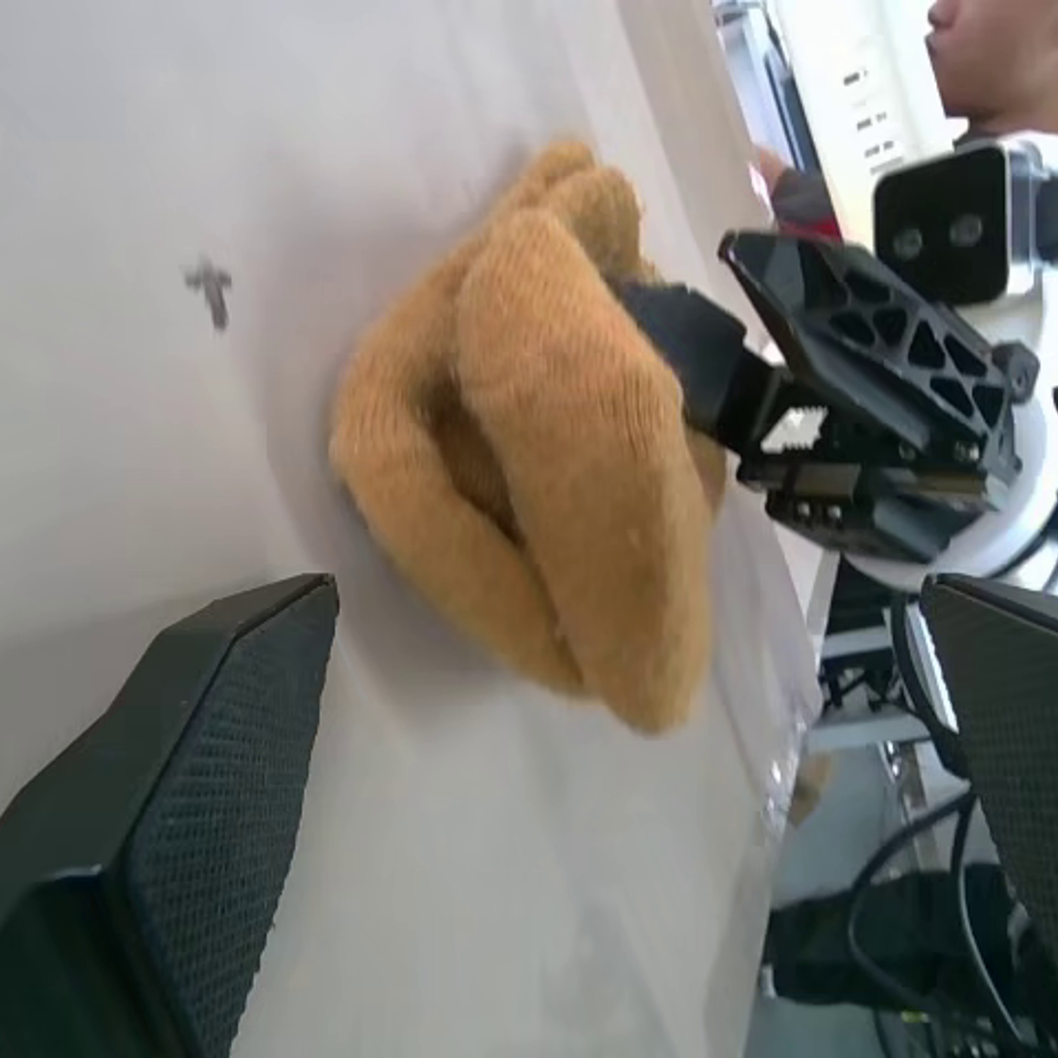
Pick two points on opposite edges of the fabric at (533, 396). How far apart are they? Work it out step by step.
Actual size ≈ 6.1 cm
Opposite edges: (419, 284), (707, 567)
Size in the image = √((707 − 419)² + (567 − 284)²) = 404 px
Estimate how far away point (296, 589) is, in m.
0.093
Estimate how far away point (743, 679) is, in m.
0.261
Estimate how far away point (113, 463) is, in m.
0.088
